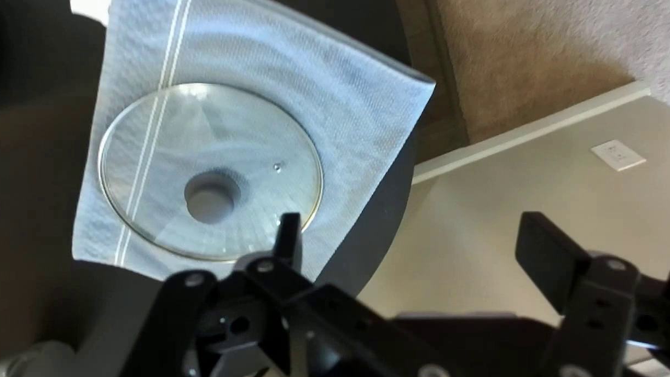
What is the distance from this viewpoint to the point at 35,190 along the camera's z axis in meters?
0.485

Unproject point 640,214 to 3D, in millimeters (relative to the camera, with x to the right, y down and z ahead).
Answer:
(871, 75, 1145)

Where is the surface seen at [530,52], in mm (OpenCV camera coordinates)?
(736, -512, 1515)

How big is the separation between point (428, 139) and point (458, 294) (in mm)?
734

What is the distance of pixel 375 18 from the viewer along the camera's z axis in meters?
0.429

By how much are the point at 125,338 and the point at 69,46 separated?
18.29 inches

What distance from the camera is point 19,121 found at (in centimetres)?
43.8

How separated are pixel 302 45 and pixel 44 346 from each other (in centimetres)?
59.8

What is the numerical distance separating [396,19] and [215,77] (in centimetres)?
20.3

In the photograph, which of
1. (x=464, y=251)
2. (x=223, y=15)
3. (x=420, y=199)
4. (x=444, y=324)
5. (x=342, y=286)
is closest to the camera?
(x=444, y=324)

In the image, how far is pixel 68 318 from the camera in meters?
0.612

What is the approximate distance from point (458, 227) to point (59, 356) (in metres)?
1.127

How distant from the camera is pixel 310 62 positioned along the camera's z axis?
1.430 feet

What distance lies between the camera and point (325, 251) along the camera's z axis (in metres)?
0.591

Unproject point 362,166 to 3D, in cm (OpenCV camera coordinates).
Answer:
(3.5, -2.8, 51.3)

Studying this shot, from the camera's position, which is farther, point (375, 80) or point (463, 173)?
point (463, 173)

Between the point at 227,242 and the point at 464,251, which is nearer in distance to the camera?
the point at 227,242

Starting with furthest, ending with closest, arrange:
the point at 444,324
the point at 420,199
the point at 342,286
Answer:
the point at 420,199 → the point at 342,286 → the point at 444,324

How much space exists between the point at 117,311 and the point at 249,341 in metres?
0.602

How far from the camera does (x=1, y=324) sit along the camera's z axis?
1.988ft

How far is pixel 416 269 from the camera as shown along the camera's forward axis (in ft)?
4.184

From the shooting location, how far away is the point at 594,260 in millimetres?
120

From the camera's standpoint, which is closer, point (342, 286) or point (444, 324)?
point (444, 324)
